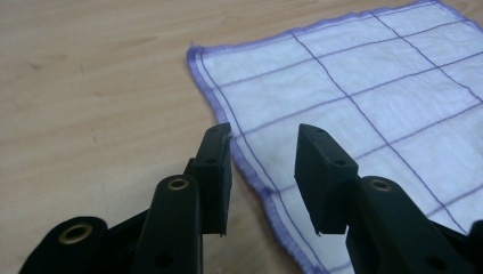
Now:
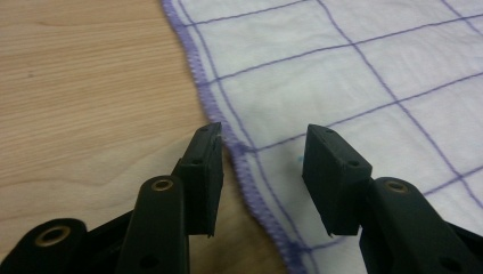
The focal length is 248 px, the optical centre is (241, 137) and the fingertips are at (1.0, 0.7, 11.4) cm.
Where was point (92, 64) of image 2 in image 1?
[141, 126]
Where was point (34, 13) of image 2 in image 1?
[91, 86]
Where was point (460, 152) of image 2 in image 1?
[442, 185]
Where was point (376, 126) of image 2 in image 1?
[372, 166]
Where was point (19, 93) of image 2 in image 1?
[87, 153]
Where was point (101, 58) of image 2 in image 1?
[148, 121]
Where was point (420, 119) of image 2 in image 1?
[408, 158]
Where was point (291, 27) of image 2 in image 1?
[297, 85]
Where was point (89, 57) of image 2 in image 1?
[138, 121]
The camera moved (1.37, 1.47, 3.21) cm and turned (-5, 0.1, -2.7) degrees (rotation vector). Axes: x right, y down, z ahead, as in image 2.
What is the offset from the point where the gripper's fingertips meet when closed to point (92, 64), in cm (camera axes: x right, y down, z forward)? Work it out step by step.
In image 1: (141, 126)
Lens distortion: small
With the camera's turn undone = (141, 126) rotated by (5, -0.1, 2.7) degrees = (141, 99)
Disparity in x = 141 - 92 = 49 px
Pixels from centre = 141 - 241 = -100 px
Depth = (focal length * move right - pixels from centre * move ahead) / disparity = (248 * 1.37 - (-100) * 3.21) / 49 = (339.76 - (-321)) / 49 = 660.76 / 49 = 13.5 cm
Right of the camera = (x - centre x) * depth / focal length = (92 - 241) * 13.5 / 248 = -8.1 cm
Down from the camera = (y - centre y) * depth / focal length = (64 - 137) * 13.5 / 248 = -4.0 cm
Offset = (right, down, depth) - fingertips = (-8.1, -4.0, 13.5) - (1.0, 0.7, 11.4) = (-9.1, -4.7, 2.1) cm
If I closed now, would that point be between the fingertips? no
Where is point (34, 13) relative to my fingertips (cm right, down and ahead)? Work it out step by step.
In image 1: (91, 86)
Lens distortion: small
With the camera's turn undone = (91, 86) rotated by (5, -0.1, 2.7) degrees = (90, 56)
Disparity in x = 90 - 34 = 56 px
Pixels from centre = 90 - 241 = -151 px
Depth = (focal length * move right - pixels from centre * move ahead) / disparity = (248 * 1.37 - (-151) * 3.21) / 56 = (339.76 - (-484.71)) / 56 = 824.47 / 56 = 14.7 cm
Right of the camera = (x - centre x) * depth / focal length = (34 - 241) * 14.7 / 248 = -12.3 cm
Down from the camera = (y - centre y) * depth / focal length = (13 - 137) * 14.7 / 248 = -7.3 cm
Offset = (right, down, depth) - fingertips = (-12.3, -7.3, 14.7) - (1.0, 0.7, 11.4) = (-13.3, -8.0, 3.3) cm
If I closed now, would that point be between the fingertips? no
